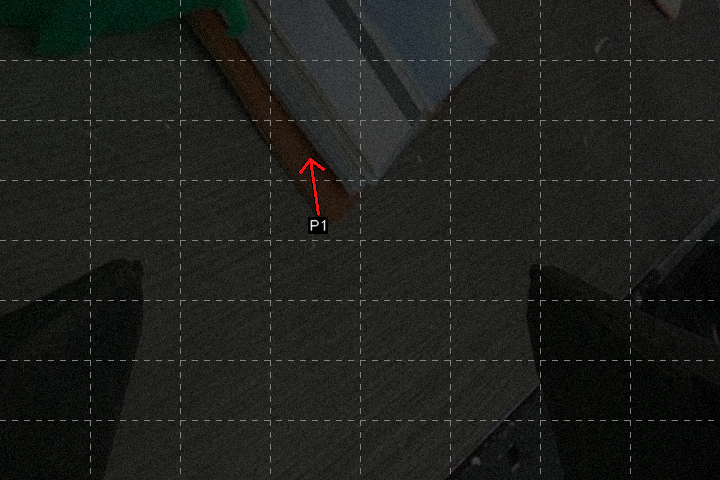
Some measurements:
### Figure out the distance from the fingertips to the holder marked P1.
12 cm

